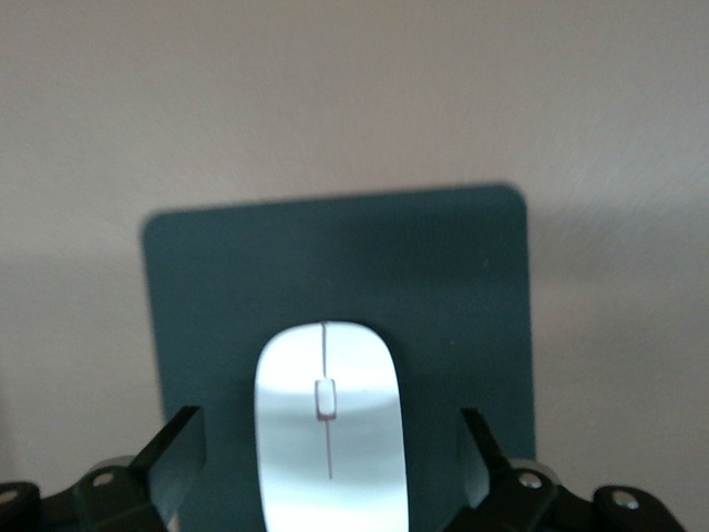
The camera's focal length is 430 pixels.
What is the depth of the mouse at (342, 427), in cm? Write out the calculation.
True size ≈ 5.6 cm
Edge pixels: (256, 433), (401, 424)
Size in the image = sqrt((401 - 256)^2 + (433 - 424)^2) = 145 px
Depth = focal length * true size / size in the image = 430 * 5.6 / 145 = 16.6 cm
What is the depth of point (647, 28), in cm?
17.2
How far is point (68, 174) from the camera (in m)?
0.184
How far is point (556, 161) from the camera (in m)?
0.178
